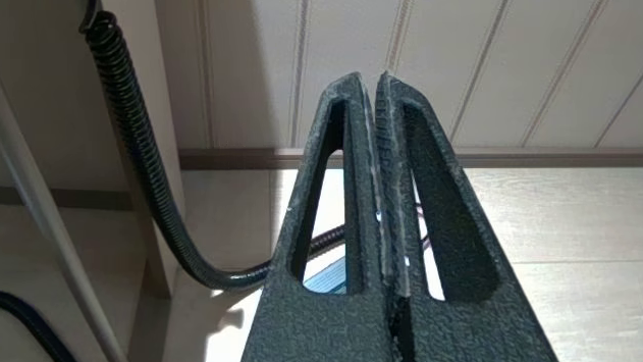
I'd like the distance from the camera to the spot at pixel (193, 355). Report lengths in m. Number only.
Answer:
0.992
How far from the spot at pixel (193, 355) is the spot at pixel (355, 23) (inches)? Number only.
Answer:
21.0
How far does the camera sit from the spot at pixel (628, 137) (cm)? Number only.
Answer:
117.7
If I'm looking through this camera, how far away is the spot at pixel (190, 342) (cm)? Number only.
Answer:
100.0
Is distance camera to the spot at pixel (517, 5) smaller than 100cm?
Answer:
yes
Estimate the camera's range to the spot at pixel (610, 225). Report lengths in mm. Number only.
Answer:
1158
